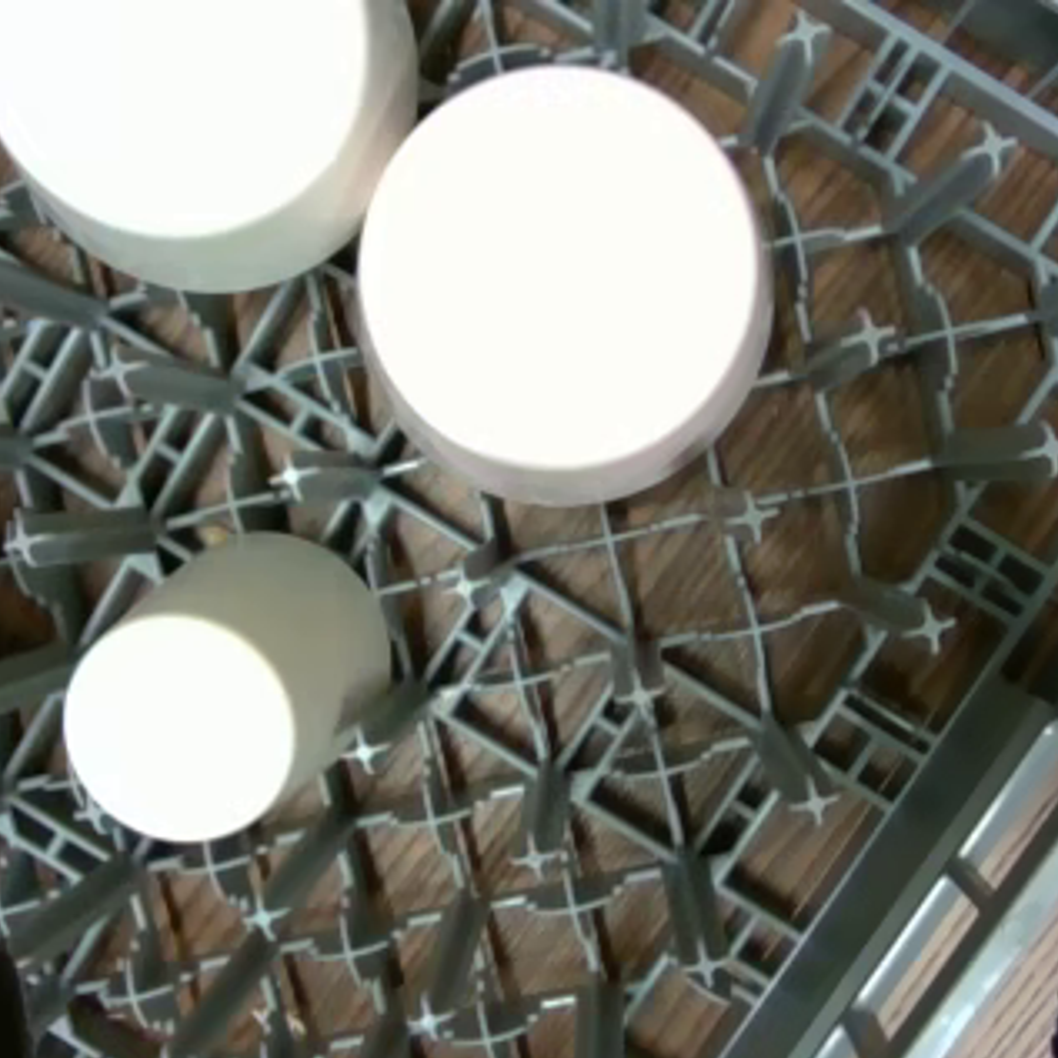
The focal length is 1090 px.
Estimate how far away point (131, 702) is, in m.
0.257
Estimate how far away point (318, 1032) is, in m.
0.384
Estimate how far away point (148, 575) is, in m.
0.363
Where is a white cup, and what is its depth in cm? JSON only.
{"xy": [225, 682], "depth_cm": 25.7}
